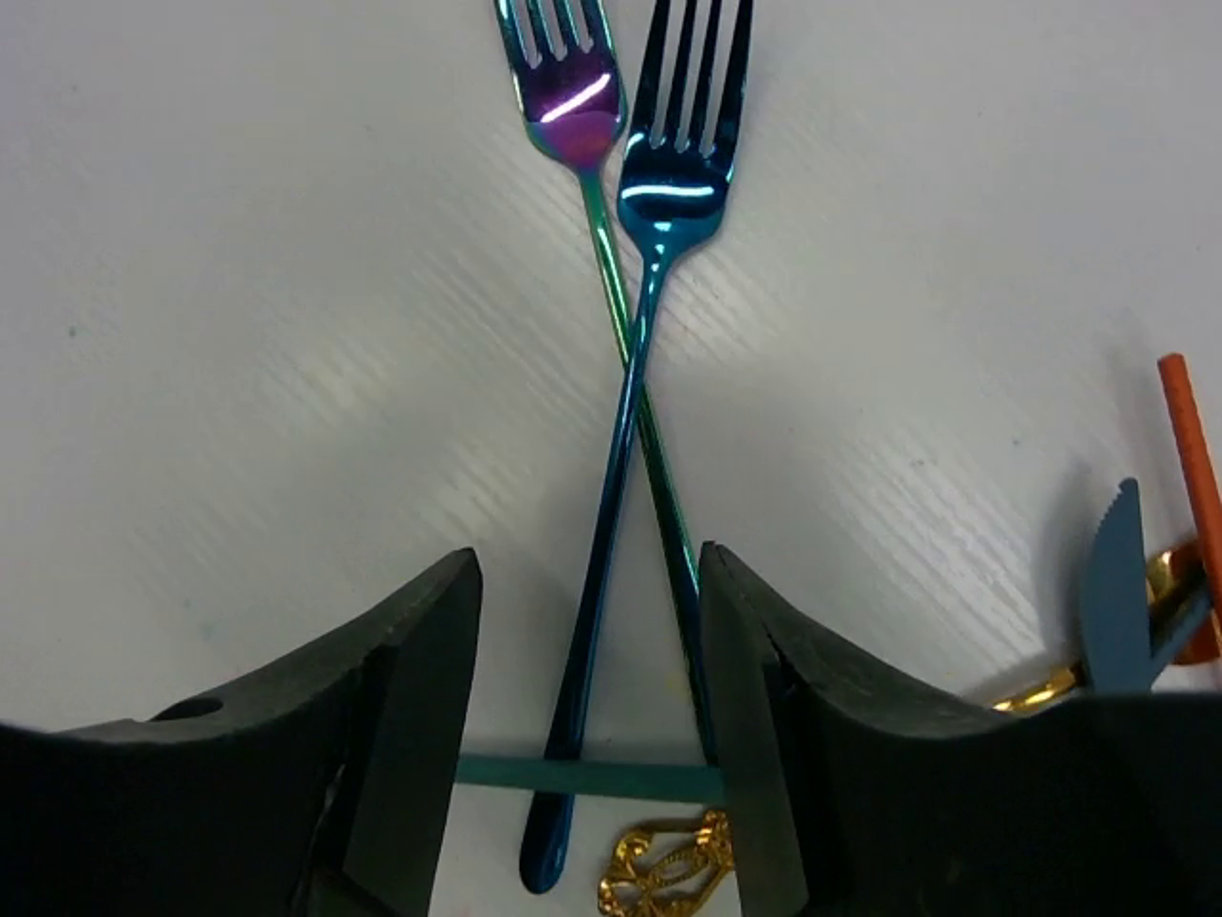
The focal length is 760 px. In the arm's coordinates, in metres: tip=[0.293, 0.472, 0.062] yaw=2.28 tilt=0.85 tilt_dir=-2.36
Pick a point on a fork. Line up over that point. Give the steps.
Fork: pixel (676, 176)
Where the gripper would land: (603, 542)
Offset right in the image ~ 0.018 m
Offset up in the image ~ 0.082 m
Image right, in the arm's axes = (cos(yaw), sin(yaw)) = (cos(2.28), sin(2.28)) = (-0.651, 0.759)
Image up, in the arm's axes = (-sin(yaw), cos(yaw)) = (-0.759, -0.651)
Move = offset right * image right + offset up * image up = 0.018 * (-0.651, 0.759) + 0.082 * (-0.759, -0.651) = (-0.074, -0.040) m
New position = tip + move = (0.293, 0.472) + (-0.074, -0.040) = (0.219, 0.432) m
Length of the move = sqrt((-0.074)**2 + (-0.040)**2) = 0.084 m
Already lined up (within 0.02 m)? 0.084 >= 0.02, so no
